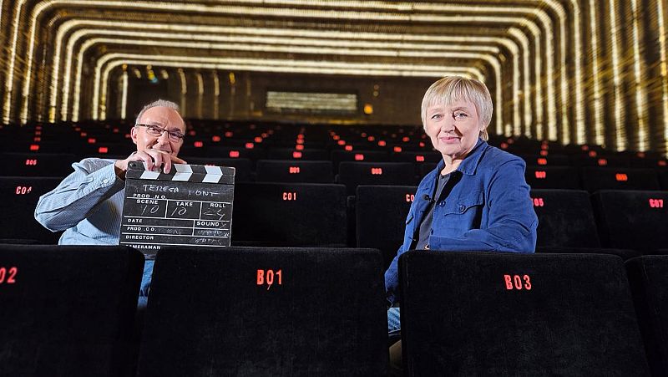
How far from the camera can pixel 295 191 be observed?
7.06 feet

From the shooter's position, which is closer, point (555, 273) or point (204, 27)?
point (555, 273)

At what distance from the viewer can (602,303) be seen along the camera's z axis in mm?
1025

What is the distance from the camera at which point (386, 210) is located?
7.04 feet

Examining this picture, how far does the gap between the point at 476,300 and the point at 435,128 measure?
0.59 meters

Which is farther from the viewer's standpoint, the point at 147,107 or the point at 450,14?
the point at 450,14

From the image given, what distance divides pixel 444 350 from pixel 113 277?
73 cm

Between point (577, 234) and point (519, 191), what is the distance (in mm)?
1157

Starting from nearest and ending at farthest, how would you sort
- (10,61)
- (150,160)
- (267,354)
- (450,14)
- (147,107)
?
(267,354), (150,160), (147,107), (10,61), (450,14)

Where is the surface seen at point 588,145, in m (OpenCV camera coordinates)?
(4.35, -0.74, 7.59)

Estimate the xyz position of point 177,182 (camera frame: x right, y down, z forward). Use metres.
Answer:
(-0.51, -0.02, 1.46)

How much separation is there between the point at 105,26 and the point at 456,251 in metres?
12.9

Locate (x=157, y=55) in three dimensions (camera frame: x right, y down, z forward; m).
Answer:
(-5.39, -4.05, 13.56)

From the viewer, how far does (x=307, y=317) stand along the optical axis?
3.24 feet

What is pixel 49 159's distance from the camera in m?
2.95

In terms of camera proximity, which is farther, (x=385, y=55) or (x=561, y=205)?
(x=385, y=55)

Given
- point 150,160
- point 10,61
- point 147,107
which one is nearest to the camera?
point 150,160

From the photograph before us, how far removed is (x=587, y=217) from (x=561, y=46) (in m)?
9.34

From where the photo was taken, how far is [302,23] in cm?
1130

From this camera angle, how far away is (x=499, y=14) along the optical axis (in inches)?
413

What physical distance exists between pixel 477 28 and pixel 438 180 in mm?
11126

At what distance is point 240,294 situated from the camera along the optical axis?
99 cm

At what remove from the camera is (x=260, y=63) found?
14031 mm
